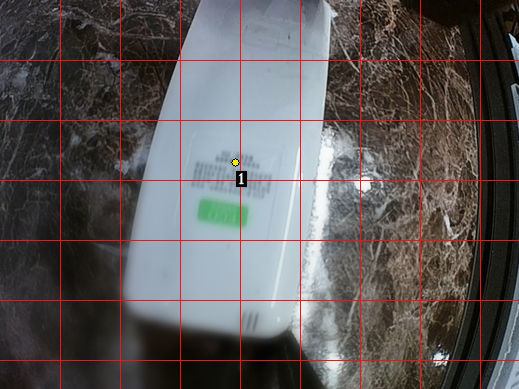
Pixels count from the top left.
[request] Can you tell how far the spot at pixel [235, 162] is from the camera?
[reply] 0.084 meters, roughly.
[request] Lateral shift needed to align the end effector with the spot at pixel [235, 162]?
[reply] My estimate is 0.008 meters to the left.
